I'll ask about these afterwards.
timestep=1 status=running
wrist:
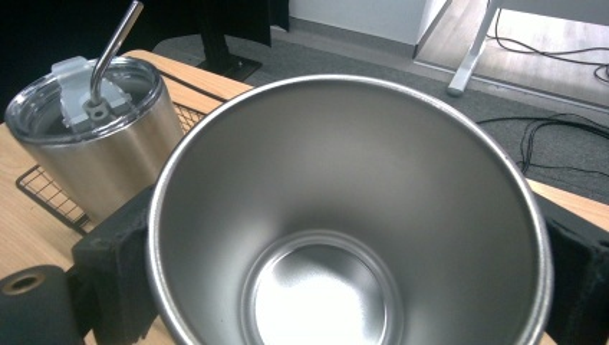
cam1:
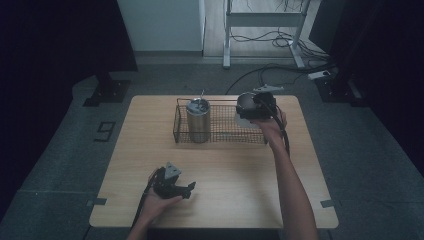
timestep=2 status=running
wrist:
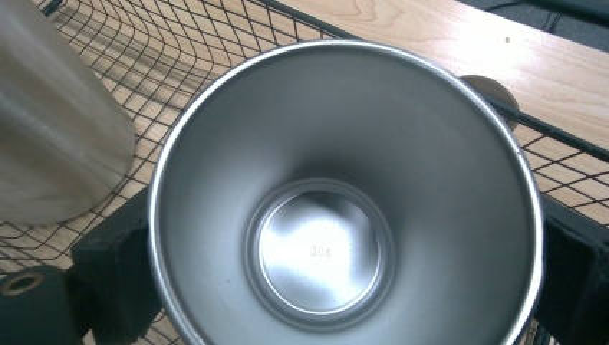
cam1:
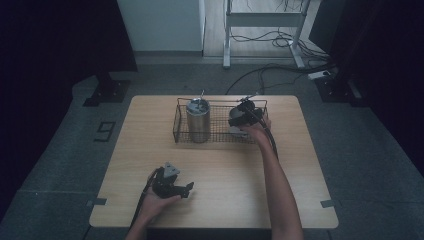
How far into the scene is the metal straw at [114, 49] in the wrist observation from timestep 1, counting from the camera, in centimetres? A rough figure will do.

About 18 cm

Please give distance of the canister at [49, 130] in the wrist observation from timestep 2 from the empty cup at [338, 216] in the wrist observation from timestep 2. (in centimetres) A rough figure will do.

About 12 cm

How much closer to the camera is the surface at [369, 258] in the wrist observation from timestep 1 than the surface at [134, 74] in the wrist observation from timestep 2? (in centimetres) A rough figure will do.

10 cm

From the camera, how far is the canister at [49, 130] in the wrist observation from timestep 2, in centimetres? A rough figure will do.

About 13 cm

